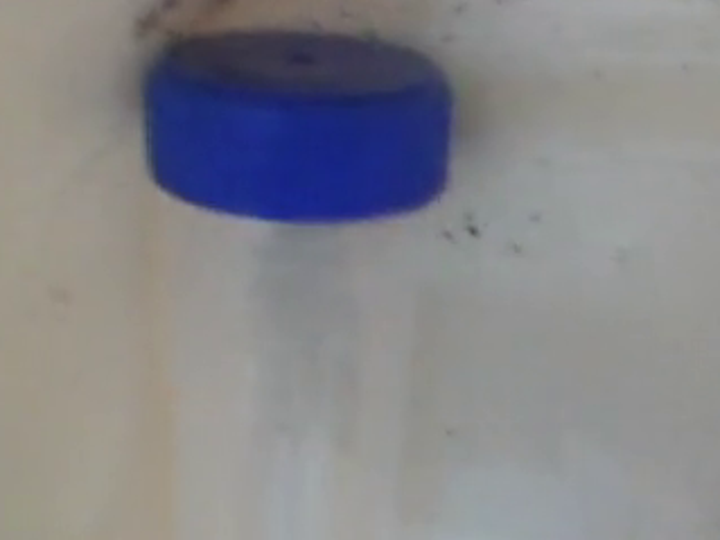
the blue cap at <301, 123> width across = 32 mm
